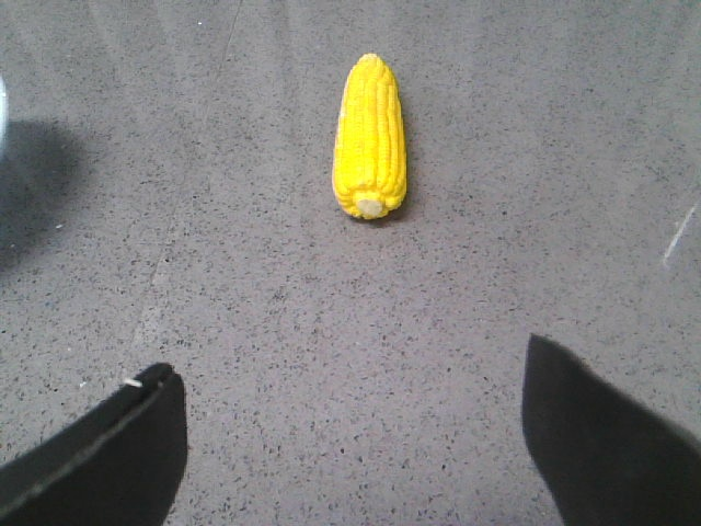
1. For the TCP to reach the corn at (368, 152), what translation is needed in the TCP frame? Report lengths in centimetres. Return JSON. Use signs: + is right and down and forward.
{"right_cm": 1.0, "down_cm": -0.5, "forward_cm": 26.4}
